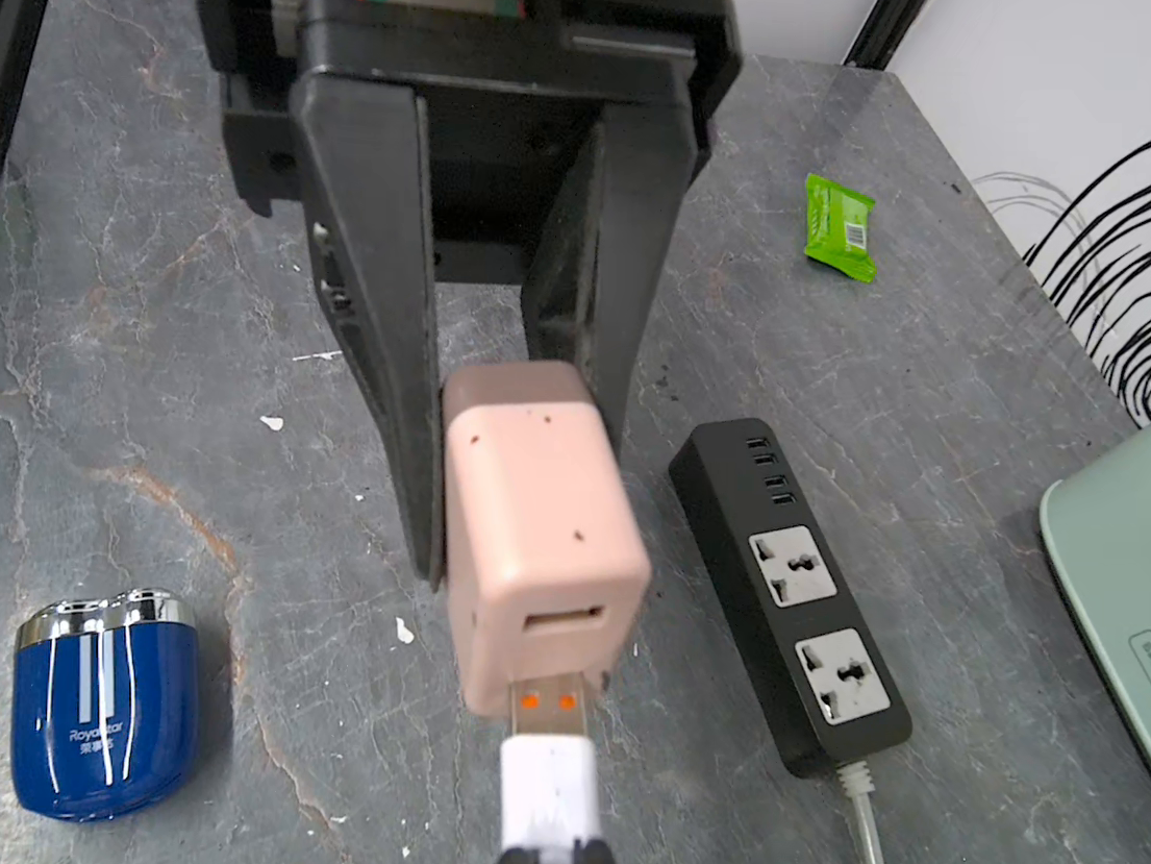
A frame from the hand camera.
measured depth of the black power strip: 298 mm
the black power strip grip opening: 58 mm
